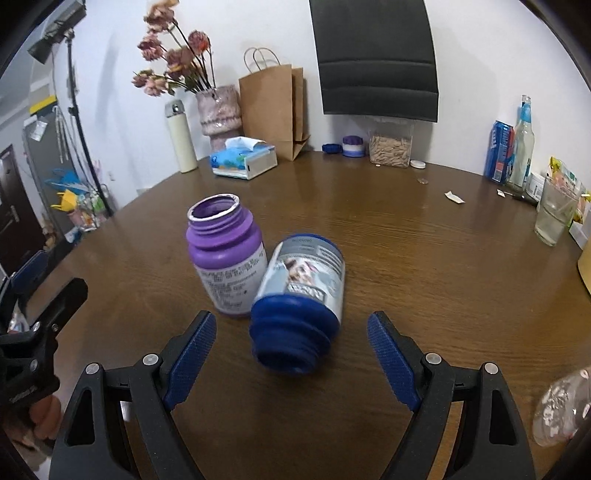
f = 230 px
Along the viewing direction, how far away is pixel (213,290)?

0.178 meters or so.

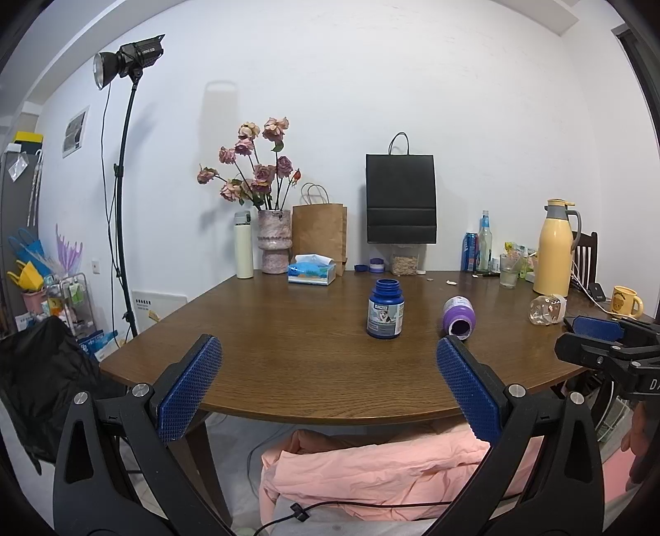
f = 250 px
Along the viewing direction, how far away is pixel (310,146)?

0.950 meters or so.

